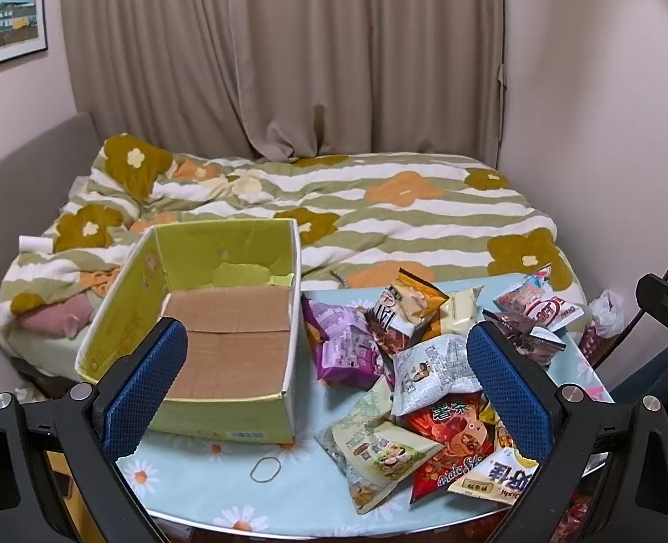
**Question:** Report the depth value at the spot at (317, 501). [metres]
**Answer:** The depth is 0.307 m.

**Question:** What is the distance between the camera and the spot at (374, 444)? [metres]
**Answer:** 0.295 m, roughly.

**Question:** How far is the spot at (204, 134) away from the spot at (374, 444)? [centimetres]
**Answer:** About 158.3 cm apart.

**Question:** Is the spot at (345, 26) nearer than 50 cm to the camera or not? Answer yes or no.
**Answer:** no

